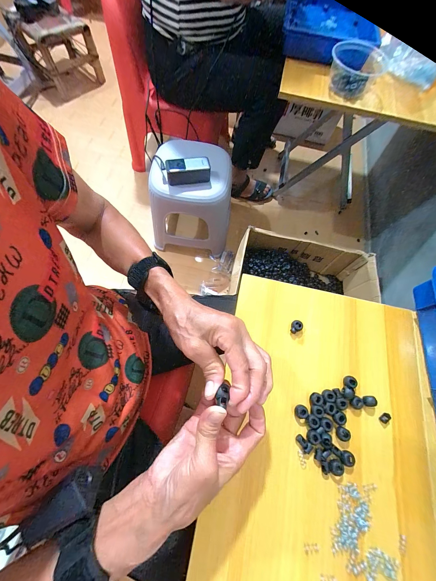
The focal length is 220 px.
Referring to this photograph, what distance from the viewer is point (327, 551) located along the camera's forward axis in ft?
0.826

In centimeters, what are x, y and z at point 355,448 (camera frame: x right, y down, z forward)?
(18.1, 20.8, 29.1)

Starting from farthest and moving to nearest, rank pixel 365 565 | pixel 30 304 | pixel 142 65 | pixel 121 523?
1. pixel 142 65
2. pixel 365 565
3. pixel 121 523
4. pixel 30 304

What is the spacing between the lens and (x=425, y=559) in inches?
9.97

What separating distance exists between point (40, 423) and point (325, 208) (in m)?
1.172

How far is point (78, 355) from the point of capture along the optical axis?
0.789 feet

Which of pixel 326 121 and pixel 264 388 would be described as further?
pixel 326 121

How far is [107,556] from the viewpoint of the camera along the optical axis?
181 millimetres

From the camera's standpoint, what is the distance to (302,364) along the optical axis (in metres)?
0.327

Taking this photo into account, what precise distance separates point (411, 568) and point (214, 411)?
1.000 ft

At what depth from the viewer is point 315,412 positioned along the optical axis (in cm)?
29.6

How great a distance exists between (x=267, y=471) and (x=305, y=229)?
93.7cm

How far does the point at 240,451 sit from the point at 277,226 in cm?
94.7

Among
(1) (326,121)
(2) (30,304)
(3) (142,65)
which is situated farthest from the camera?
(1) (326,121)

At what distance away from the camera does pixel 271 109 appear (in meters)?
0.697

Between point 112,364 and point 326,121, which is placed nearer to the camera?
point 112,364

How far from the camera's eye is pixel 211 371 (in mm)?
219

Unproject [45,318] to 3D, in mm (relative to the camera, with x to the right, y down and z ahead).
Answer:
(-141, 23, 181)

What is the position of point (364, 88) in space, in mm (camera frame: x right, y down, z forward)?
(343, -474, 516)

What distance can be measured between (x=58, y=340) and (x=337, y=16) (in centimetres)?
98.7

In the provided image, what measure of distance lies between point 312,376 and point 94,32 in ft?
6.381

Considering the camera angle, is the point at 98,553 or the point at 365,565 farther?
the point at 365,565

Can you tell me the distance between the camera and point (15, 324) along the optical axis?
15.4 cm
